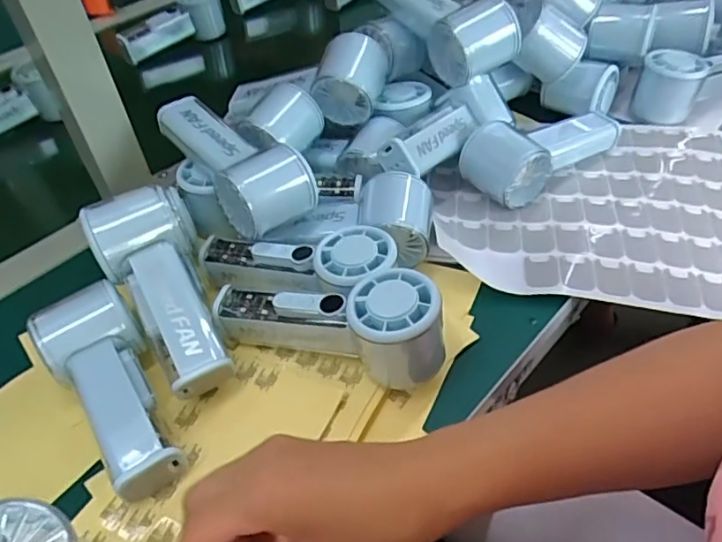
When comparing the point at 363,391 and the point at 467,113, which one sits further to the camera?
the point at 467,113

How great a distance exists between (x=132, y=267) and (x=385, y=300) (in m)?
0.172

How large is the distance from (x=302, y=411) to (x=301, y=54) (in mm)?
787

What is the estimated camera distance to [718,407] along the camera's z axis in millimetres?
280

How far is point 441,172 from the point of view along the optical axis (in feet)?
1.765

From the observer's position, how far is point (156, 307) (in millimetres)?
372

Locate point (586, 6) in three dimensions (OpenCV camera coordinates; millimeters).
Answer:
(223, -261, 571)

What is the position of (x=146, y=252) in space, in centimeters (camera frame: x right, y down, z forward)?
(-14.5, -1.3, 39.0)

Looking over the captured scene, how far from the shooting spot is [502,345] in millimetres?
406

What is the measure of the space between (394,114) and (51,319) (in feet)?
1.040

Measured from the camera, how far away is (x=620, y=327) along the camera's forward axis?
1.567ft

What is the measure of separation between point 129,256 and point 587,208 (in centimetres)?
36.4

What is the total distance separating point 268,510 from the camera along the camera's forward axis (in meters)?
0.243

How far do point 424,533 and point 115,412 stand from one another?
20.2 cm

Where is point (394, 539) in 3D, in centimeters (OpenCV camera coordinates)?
(1.4, 11.6, 24.9)

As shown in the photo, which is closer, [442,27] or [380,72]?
[442,27]

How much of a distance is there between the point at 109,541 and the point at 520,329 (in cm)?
29.1

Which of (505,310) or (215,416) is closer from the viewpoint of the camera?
(215,416)

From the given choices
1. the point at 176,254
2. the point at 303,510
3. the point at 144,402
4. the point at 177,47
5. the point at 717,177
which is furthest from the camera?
the point at 177,47

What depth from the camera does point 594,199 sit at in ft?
1.625

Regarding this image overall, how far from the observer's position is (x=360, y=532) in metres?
0.245

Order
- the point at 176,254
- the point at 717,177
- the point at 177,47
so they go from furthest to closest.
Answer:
the point at 177,47
the point at 717,177
the point at 176,254

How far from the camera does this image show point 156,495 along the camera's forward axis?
336 mm
